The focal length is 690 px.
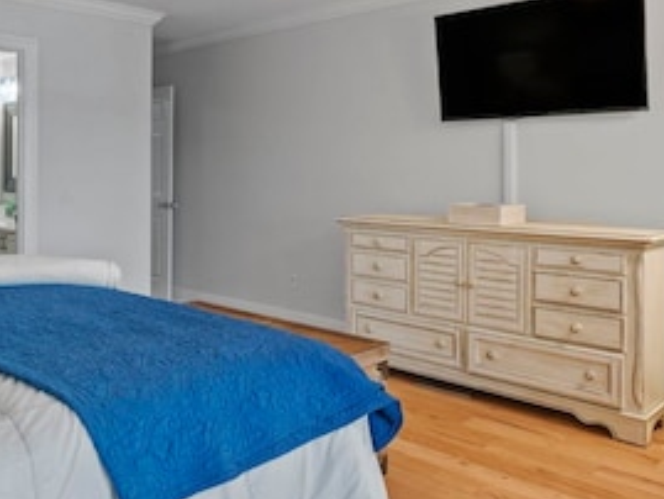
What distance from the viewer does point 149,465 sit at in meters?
1.36

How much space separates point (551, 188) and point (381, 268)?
103cm

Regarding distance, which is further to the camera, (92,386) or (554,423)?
(554,423)

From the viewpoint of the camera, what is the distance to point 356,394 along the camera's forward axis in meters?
1.85

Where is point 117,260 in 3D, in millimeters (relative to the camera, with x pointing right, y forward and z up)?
(-1531, 4725, -77)

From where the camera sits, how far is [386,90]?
4648 mm

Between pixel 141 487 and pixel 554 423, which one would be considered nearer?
pixel 141 487

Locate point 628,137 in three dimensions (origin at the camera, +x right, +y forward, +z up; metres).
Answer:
(1.49, 3.85, 0.61)

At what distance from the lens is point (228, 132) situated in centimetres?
562

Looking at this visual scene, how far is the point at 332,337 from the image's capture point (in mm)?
3016

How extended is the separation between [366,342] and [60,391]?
171cm

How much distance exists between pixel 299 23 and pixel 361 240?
1821mm

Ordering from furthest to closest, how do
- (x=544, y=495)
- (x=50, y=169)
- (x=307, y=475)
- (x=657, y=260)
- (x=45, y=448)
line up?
(x=50, y=169)
(x=657, y=260)
(x=544, y=495)
(x=307, y=475)
(x=45, y=448)

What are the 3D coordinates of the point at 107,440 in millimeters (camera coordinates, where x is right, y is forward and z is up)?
(-439, 1323, -366)

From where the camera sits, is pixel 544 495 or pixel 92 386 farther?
pixel 544 495

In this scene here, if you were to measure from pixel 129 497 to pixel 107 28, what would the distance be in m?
3.94

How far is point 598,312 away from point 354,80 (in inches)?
87.1

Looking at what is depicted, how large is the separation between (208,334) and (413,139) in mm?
2977

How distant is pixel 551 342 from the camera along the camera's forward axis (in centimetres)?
366

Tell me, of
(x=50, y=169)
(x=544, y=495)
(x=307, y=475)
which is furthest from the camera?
(x=50, y=169)

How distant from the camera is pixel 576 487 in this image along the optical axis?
3016 mm

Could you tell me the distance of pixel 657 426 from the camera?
3676mm

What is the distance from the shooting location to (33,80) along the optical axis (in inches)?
160
